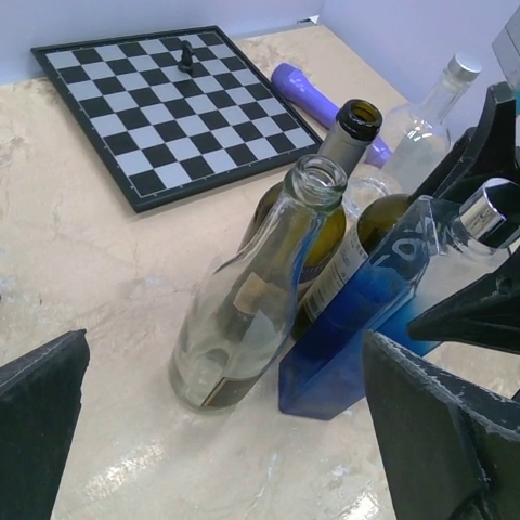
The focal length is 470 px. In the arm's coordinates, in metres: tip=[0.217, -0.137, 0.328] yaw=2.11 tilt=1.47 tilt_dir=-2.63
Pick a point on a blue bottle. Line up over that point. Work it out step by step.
Blue bottle: at (446, 241)
Where the gripper would land: (145, 501)
Offset right in the image ≈ 0.131 m
Offset up in the image ≈ 0.094 m
Image right, in the arm's axes = (cos(yaw), sin(yaw)) = (cos(2.11), sin(2.11)) = (-0.513, 0.858)
Image up, in the arm's axes = (-sin(yaw), cos(yaw)) = (-0.858, -0.513)
Move = offset right * image right + offset up * image up = 0.131 * (-0.513, 0.858) + 0.094 * (-0.858, -0.513) = (-0.148, 0.064) m
Goal = tip + move = (0.217, -0.137) + (-0.148, 0.064) = (0.069, -0.073) m
Length of the move = sqrt((-0.148)^2 + 0.064^2) = 0.161 m
Already lined up (within 0.02 m)? 0.161 >= 0.02, so no
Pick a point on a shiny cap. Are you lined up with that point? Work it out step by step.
Shiny cap: at (498, 197)
Where the gripper would land: (145, 501)
Offset right in the image ≈ 0.145 m
Offset up in the image ≈ 0.103 m
Image right, in the arm's axes = (cos(yaw), sin(yaw)) = (cos(2.11), sin(2.11)) = (-0.513, 0.858)
Image up, in the arm's axes = (-sin(yaw), cos(yaw)) = (-0.858, -0.513)
Move = offset right * image right + offset up * image up = 0.145 * (-0.513, 0.858) + 0.103 * (-0.858, -0.513) = (-0.163, 0.072) m
Goal = tip + move = (0.217, -0.137) + (-0.163, 0.072) = (0.054, -0.065) m
Length of the move = sqrt((-0.163)^2 + 0.072^2) = 0.178 m
Lined up (within 0.02 m)? 0.178 >= 0.02, so no
